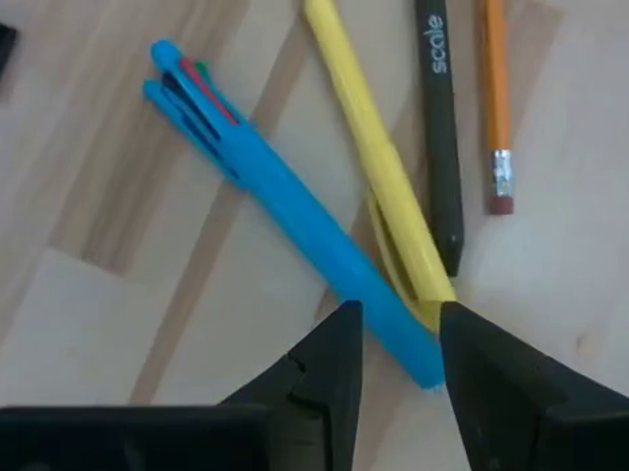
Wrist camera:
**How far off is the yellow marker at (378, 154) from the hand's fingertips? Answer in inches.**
2.0

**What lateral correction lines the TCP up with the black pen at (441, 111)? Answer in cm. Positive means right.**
1.4

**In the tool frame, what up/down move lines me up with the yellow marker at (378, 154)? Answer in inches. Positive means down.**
-1.4

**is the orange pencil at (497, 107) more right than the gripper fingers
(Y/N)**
Y

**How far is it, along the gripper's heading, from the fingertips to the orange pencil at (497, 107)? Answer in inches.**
1.9

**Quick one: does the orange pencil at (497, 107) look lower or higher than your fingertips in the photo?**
higher

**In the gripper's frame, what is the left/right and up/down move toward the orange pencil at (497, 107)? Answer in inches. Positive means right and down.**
1.3, -1.9

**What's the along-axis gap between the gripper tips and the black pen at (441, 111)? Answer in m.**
0.046

